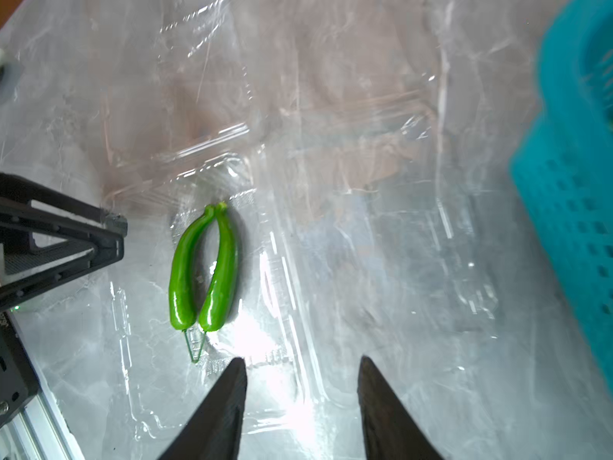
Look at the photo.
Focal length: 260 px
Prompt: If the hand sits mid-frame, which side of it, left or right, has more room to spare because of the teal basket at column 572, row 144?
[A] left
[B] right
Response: [A] left

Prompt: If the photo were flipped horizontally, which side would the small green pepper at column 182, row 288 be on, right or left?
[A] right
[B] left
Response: [A] right

